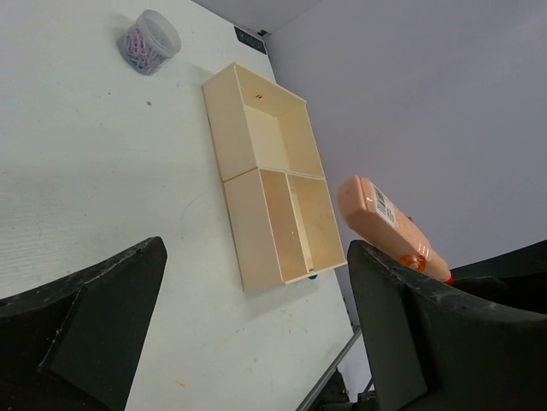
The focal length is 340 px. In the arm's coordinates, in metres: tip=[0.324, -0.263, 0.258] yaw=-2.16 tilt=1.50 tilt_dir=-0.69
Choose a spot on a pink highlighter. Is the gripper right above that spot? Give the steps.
Pink highlighter: at (369, 213)
Where the gripper would land: (254, 246)
Error right in the image ≈ 0.000 m
Error up in the image ≈ -0.001 m
Image right, in the arm's axes = (cos(yaw), sin(yaw)) = (cos(-2.16), sin(-2.16)) = (-0.556, -0.831)
Image up, in the arm's axes = (-sin(yaw), cos(yaw)) = (0.831, -0.556)
Move = error right * image right + error up * image up = 0.000 * (-0.556, -0.831) + (-0.001) * (0.831, -0.556) = (-0.001, 0.001) m
Target = tip + move = (0.324, -0.263) + (-0.001, 0.001) = (0.323, -0.262) m
Distance to move = sqrt((-0.001)^2 + 0.001^2) = 0.001 m
Lined up (within 0.02 m)? 0.001 < 0.02, so yes
